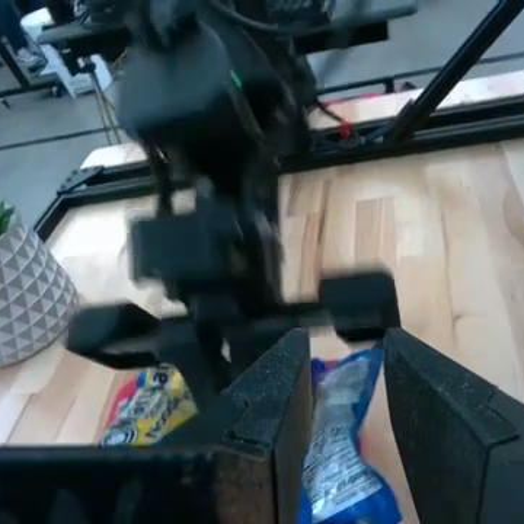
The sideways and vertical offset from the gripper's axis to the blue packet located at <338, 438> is 1cm to the right and 12cm down.
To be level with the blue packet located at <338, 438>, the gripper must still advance 11cm.
